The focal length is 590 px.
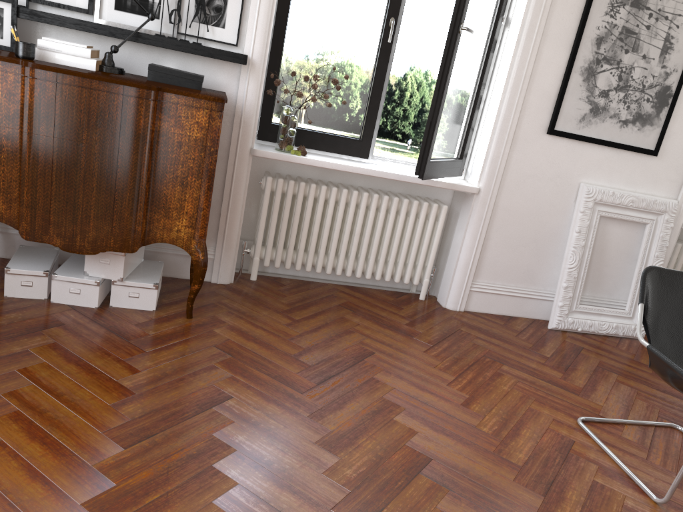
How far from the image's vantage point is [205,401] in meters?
2.54

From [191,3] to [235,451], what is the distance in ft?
8.00

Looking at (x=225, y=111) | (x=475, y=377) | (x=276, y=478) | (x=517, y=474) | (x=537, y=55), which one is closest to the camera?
(x=276, y=478)

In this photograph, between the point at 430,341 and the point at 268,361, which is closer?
the point at 268,361

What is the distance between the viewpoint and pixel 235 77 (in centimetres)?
349

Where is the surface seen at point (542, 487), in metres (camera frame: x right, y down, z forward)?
(0.83, 0.90, 2.43)

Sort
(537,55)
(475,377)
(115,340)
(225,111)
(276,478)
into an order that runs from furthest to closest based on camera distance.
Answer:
(537,55) → (225,111) → (475,377) → (115,340) → (276,478)

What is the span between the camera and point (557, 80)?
3886 mm

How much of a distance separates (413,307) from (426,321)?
0.23 m

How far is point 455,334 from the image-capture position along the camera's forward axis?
12.7 feet

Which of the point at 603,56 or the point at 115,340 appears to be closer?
the point at 115,340

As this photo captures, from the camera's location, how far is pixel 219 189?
12.1 ft

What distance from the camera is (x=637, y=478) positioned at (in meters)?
2.61

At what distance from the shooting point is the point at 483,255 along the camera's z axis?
4.22 m

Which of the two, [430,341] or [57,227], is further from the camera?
[430,341]

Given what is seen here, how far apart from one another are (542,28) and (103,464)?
3.46m

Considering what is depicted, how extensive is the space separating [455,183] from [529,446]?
186cm

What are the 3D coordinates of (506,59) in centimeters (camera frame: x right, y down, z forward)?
(107, -136, 384)

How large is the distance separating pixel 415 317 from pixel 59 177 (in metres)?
2.32

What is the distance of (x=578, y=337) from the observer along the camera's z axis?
427 cm

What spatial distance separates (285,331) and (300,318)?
24 cm

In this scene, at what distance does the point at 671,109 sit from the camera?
4088 mm

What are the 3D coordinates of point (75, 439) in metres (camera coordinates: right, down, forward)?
(-0.96, 0.62, 2.14)
